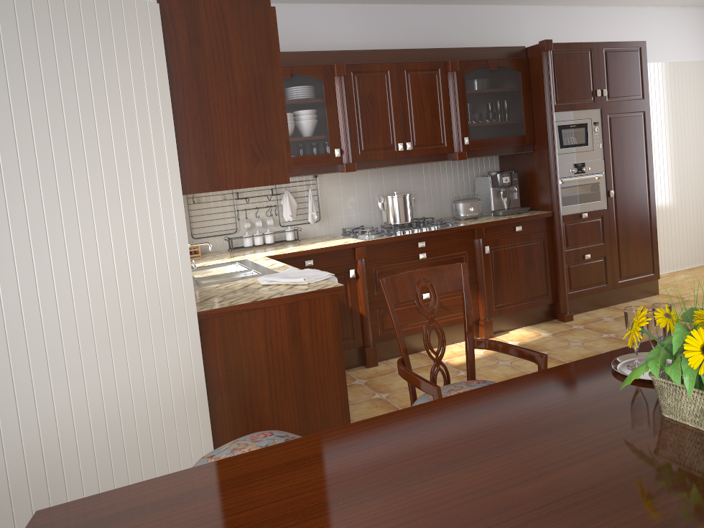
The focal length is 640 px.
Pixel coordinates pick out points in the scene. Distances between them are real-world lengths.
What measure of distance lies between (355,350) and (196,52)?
232 cm

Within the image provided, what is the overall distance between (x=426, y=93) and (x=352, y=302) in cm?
150

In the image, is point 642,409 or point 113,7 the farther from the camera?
point 113,7

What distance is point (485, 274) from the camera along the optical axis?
14.6ft

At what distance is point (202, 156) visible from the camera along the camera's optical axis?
239cm

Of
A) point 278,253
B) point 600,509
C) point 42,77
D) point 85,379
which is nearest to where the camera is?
point 600,509

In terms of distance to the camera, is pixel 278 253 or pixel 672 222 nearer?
pixel 278 253

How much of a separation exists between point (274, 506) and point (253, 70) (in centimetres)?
178

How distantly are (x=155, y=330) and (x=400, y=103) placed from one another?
2555 millimetres

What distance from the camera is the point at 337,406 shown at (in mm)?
2704

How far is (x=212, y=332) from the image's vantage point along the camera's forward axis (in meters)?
2.46

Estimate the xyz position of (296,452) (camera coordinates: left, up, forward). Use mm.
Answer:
(110, -374, 1295)

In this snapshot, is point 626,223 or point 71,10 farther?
point 626,223

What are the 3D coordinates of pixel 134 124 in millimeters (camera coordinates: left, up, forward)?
(735, 471, 2125)

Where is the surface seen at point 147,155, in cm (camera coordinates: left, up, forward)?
(70, 37, 217)

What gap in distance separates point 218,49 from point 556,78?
2.99m

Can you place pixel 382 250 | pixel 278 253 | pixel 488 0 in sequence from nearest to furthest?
pixel 278 253
pixel 382 250
pixel 488 0

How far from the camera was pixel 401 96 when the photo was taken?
4172 millimetres

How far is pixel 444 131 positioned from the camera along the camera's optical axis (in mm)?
4335

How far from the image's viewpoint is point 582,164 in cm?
470

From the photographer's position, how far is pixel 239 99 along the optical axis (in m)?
2.42

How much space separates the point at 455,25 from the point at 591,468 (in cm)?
430

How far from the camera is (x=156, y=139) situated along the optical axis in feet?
7.22
